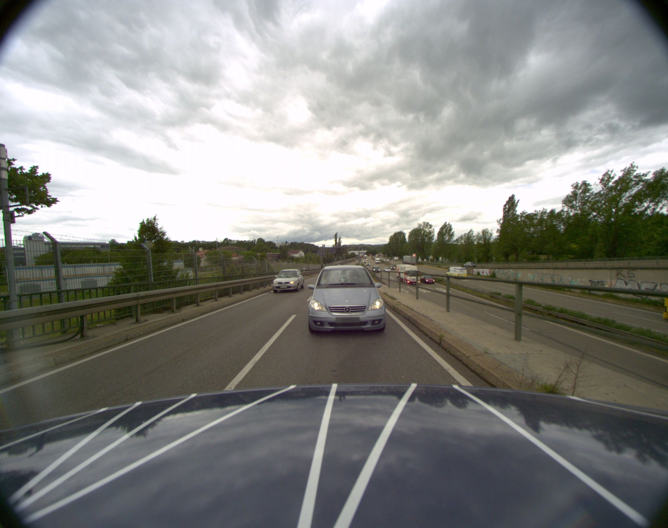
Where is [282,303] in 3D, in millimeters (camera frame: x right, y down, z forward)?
(-2459, 1705, 10944)

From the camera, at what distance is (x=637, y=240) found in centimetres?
3813

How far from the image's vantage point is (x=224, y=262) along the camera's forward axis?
41.9 ft

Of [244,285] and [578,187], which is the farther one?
[578,187]

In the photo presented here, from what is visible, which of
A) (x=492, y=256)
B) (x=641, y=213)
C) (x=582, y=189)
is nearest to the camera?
(x=641, y=213)

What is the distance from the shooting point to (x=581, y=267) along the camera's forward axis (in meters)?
33.2

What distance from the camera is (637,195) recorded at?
36.9 m

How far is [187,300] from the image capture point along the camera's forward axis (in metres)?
9.27

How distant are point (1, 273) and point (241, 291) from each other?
8861 mm

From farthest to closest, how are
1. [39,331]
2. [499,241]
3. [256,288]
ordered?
1. [499,241]
2. [256,288]
3. [39,331]

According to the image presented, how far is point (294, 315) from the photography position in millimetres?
8108

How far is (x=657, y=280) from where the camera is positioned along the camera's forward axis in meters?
25.3

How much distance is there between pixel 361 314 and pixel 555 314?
25444 mm

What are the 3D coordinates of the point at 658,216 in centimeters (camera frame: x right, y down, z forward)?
(4462, -691, 3236)

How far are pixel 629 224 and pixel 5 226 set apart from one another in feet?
225

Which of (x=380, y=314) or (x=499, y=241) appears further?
(x=499, y=241)

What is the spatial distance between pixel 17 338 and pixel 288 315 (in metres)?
5.63

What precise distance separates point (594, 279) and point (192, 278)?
4643 centimetres

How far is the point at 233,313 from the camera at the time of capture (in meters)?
8.82

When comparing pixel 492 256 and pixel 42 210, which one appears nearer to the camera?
pixel 42 210

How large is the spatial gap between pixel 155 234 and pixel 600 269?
47704 mm

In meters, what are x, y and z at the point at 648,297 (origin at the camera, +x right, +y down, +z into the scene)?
(34.82, 3.46, 26.06)

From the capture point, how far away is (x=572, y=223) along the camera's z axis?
45.6m
